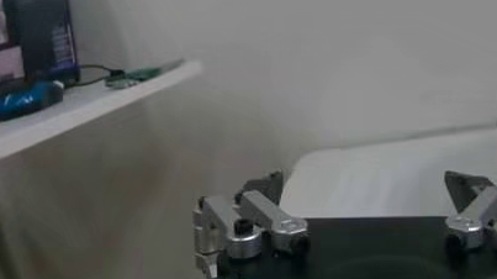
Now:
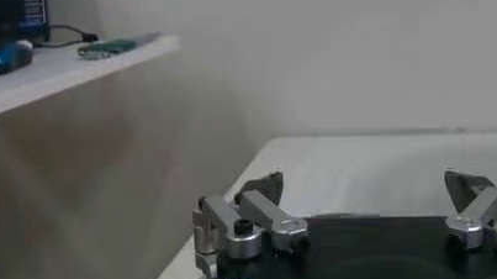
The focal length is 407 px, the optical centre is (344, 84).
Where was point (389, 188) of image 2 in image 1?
[432, 188]
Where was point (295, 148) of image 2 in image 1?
[329, 161]
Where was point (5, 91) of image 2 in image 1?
[37, 124]
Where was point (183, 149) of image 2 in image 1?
[217, 176]
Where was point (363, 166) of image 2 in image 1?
[401, 170]
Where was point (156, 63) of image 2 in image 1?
[182, 92]
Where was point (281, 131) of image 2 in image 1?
[313, 146]
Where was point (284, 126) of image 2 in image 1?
[315, 141]
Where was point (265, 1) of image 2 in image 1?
[283, 16]
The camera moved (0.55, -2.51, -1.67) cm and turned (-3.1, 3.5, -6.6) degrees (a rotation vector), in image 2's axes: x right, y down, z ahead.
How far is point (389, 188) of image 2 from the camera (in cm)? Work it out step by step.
In image 1: (432, 188)
Lens distortion: small
Corrected for the turn = (432, 188) rotated by (3.1, -3.5, 6.6) degrees = (394, 172)
Parallax in y = 172 - 188 = -16 px
Pixels from centre = 172 - 84 = 88 px
Depth = (focal length * move down - pixels from centre * move ahead) / parallax = (407 * (-2.51) - 88 * (-1.67)) / (-16) = (-1021.57 - (-146.96)) / (-16) = -874.61 / (-16) = 54.7 cm
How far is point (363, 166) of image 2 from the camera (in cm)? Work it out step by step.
In image 1: (401, 170)
Lens distortion: small
Corrected for the turn = (401, 170) rotated by (3.1, -3.5, 6.6) degrees = (367, 151)
Parallax in y = 151 - 166 = -15 px
Pixels from centre = 151 - 84 = 67 px
Depth = (focal length * move down - pixels from centre * move ahead) / parallax = (407 * (-2.51) - 67 * (-1.67)) / (-15) = (-1021.57 - (-111.89)) / (-15) = -909.68 / (-15) = 60.6 cm
